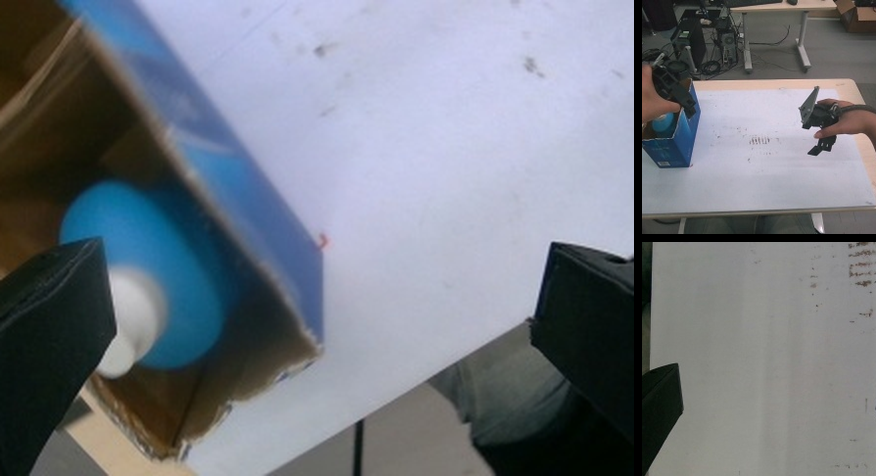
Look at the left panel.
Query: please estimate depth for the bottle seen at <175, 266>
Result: 16.7 cm or so.
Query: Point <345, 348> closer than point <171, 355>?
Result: no
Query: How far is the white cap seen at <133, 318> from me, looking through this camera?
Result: I'd estimate 14.1 cm.
